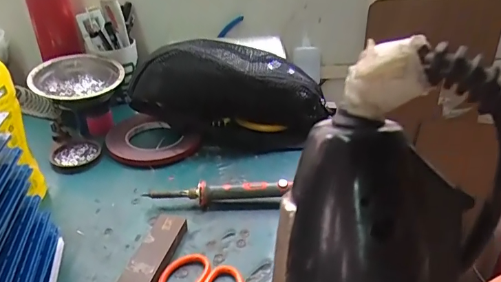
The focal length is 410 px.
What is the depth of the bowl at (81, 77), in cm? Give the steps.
Edge pixels: (26, 81), (124, 73)
Actual span ≈ 14.7 cm
Span in the image = √((124 - 26)² + (81 - 73)²) = 98 px
Depth = focal length · actual span / span in the image = 410 · 14.7 / 98 = 61.5 cm
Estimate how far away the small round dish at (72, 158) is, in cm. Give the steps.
Edge pixels: (51, 165), (99, 142)
Actual span ≈ 7.2 cm
Span in the image = √((99 - 51)² + (165 - 142)²) = 53 px
Depth = focal length · actual span / span in the image = 410 · 7.2 / 53 = 55.7 cm
